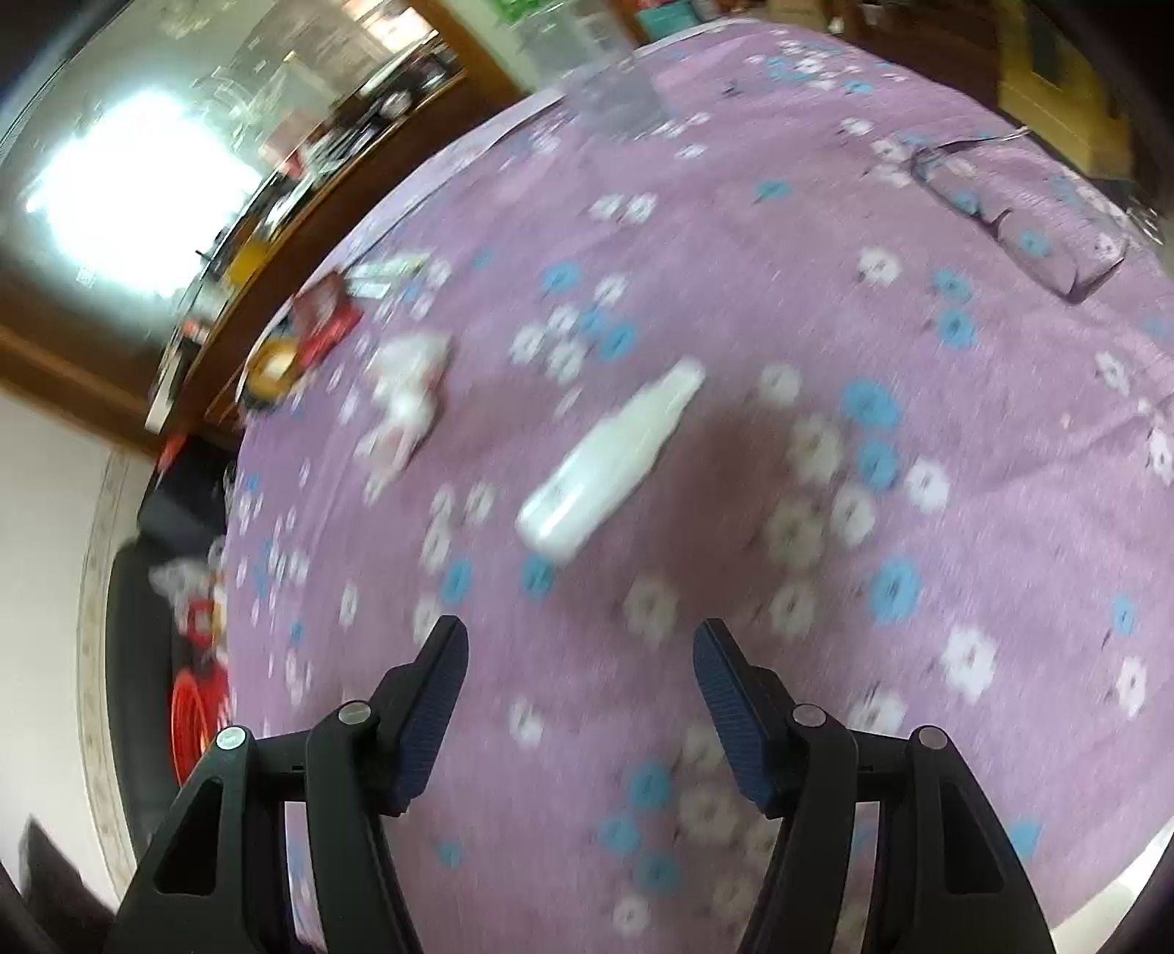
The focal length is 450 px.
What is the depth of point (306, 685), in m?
0.279
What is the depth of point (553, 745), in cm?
18.0
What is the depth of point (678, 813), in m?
0.146
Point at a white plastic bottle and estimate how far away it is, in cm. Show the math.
Pixel: (617, 452)
Edges: (588, 432), (641, 480)
Span in pixels = √((641 − 588)² + (480 − 432)²) = 72 px
True span ≈ 3.0 cm
Depth = focal length × true span / span in pixels = 450 × 3.0 / 72 = 18.8 cm
